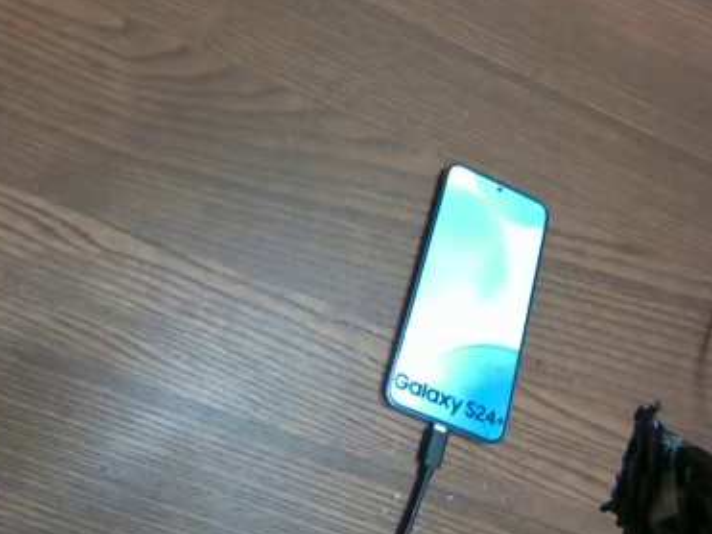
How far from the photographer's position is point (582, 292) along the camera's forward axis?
42.2 cm

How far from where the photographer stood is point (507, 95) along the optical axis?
443 millimetres

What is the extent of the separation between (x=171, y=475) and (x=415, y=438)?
0.133m

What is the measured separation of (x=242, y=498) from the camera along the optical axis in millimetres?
311

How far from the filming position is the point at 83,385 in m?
0.294

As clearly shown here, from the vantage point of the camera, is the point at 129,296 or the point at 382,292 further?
the point at 382,292

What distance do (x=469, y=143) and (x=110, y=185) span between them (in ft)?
0.757

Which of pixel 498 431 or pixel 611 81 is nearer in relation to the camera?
pixel 498 431

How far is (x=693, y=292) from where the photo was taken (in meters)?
0.458

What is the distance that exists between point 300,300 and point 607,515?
222mm

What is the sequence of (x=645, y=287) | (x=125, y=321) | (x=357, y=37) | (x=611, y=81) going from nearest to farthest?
(x=125, y=321) → (x=357, y=37) → (x=645, y=287) → (x=611, y=81)

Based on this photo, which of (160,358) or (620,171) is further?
(620,171)

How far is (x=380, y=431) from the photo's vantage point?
34.7cm

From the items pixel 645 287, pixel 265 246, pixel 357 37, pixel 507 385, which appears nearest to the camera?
pixel 265 246

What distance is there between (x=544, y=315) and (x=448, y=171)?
4.26 inches

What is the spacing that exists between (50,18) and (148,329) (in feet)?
0.614

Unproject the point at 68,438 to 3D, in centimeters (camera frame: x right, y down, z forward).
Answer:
(-13.7, 8.2, 28.6)

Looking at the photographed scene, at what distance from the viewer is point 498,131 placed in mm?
432

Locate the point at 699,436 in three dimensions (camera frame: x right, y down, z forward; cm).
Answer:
(21.8, 10.8, 42.8)

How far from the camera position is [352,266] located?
36.4cm

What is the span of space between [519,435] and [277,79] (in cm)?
25.6

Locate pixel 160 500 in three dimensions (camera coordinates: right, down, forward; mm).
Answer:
(-95, 113, 296)

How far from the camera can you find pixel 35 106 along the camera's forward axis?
0.317m
